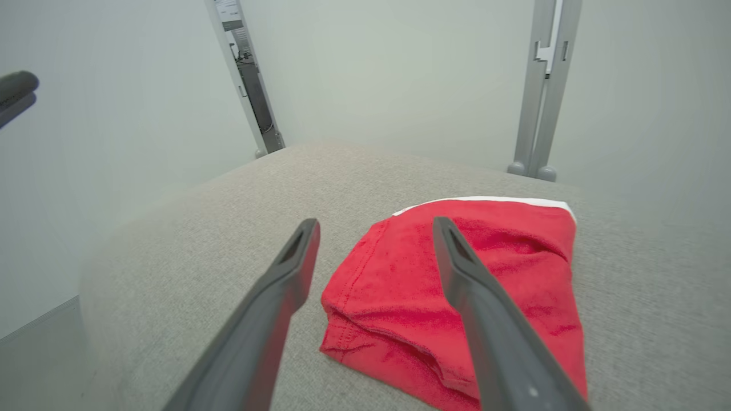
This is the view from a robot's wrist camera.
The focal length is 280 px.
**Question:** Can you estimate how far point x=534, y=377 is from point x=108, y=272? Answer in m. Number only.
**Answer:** 0.502

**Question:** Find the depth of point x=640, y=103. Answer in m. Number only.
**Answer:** 0.490

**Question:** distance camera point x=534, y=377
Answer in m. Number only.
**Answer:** 0.054

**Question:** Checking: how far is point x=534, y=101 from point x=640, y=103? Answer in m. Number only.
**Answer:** 0.178

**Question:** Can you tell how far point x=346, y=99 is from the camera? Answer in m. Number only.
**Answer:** 0.940

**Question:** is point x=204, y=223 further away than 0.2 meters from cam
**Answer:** yes

